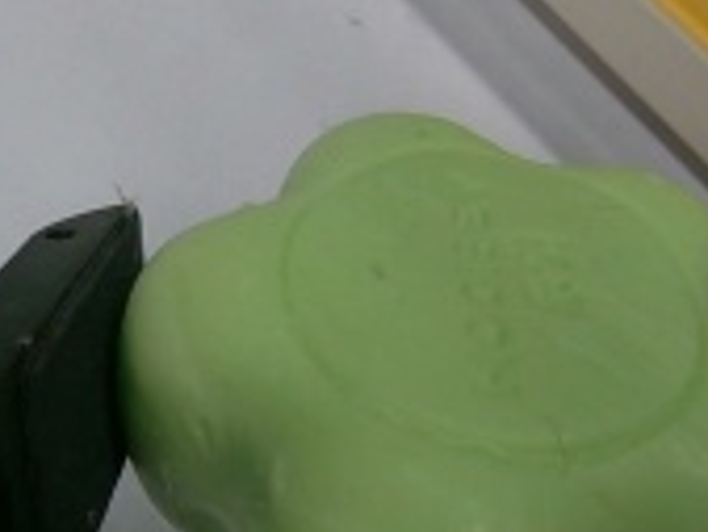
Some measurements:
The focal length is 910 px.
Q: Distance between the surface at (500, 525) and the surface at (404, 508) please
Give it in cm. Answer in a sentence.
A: Measured in 3D, the distance from the surface at (500, 525) to the surface at (404, 508) is 0.7 centimetres.
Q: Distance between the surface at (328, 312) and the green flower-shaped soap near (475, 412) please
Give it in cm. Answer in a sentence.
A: Measured in 3D, the distance from the surface at (328, 312) to the green flower-shaped soap near (475, 412) is 1.4 centimetres.
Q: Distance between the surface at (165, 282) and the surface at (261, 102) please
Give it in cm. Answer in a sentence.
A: Measured in 3D, the distance from the surface at (165, 282) to the surface at (261, 102) is 8.5 centimetres.
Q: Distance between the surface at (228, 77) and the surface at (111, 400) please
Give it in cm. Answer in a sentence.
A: Measured in 3D, the distance from the surface at (228, 77) to the surface at (111, 400) is 8.9 centimetres.
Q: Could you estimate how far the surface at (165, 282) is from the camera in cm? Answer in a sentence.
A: Seen from the camera, the surface at (165, 282) lies at a depth of 7.9 centimetres.
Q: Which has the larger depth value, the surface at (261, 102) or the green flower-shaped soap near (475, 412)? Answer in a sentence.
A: Comparing the surface at (261, 102) with the green flower-shaped soap near (475, 412), the object at greater depth is the surface at (261, 102).
